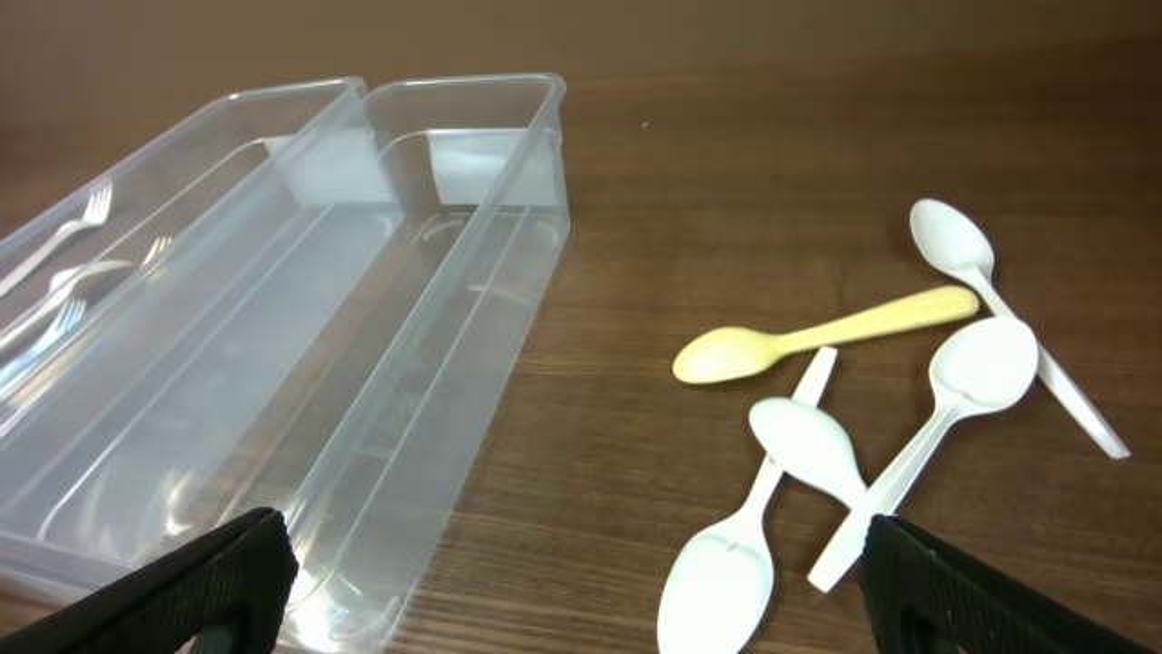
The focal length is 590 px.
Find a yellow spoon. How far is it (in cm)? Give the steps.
Pixel: (732, 353)
Edge pixels: (674, 364), (978, 303)
Size in pixels = √((978 − 674)² + (364 − 303)²) = 310 px
Real size ≈ 15.7 cm
Distance from the camera = focal length × real size / size in pixels = 590 × 15.7 / 310 = 29.9 cm
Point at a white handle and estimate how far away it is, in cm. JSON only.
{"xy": [890, 489], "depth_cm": 23.2}
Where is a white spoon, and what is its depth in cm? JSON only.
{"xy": [983, 369], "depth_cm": 26.2}
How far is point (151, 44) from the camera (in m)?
0.638
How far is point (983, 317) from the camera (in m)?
0.297
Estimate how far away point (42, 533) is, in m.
0.284
